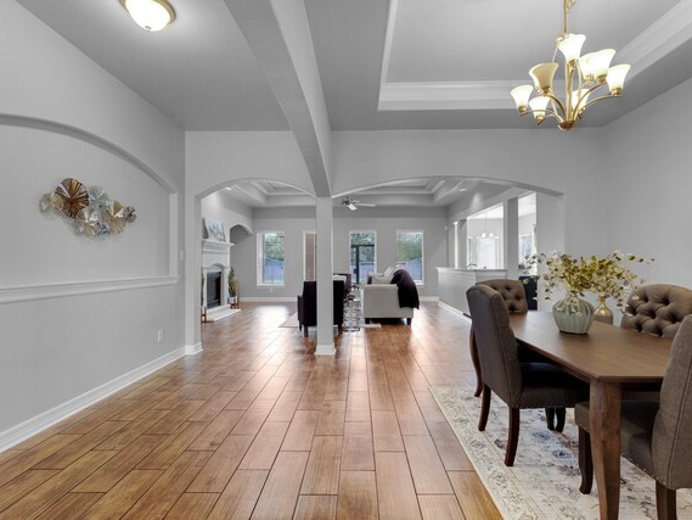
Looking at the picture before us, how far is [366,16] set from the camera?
259 cm

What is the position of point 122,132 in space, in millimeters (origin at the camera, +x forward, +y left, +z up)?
(3608, 2021, 1154)

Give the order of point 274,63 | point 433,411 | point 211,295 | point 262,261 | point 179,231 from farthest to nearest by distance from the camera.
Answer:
1. point 262,261
2. point 211,295
3. point 179,231
4. point 433,411
5. point 274,63

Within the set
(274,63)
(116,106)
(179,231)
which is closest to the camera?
(274,63)

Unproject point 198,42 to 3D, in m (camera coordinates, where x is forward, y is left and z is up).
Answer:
(2.95, 1.09, 1.61)

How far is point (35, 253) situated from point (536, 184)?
4941 millimetres

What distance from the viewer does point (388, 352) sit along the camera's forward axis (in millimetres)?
4935

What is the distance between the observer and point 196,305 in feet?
16.3

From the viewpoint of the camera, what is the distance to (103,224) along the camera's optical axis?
344cm

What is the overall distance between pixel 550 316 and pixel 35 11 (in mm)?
4207

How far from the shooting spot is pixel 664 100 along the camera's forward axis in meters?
3.73

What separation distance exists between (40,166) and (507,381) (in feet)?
11.0

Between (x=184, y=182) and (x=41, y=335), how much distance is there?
8.36ft

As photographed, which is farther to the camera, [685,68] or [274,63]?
[685,68]

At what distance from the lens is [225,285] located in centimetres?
937

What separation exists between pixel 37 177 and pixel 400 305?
18.2 ft

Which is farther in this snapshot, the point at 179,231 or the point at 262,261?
the point at 262,261

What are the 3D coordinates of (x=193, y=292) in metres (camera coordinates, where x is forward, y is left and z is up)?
(4.93, 1.88, -0.41)

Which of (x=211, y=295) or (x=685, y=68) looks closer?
(x=685, y=68)

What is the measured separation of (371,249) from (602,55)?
916cm

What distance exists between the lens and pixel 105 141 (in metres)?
3.40

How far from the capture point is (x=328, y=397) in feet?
10.9

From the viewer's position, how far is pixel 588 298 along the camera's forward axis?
15.3 feet
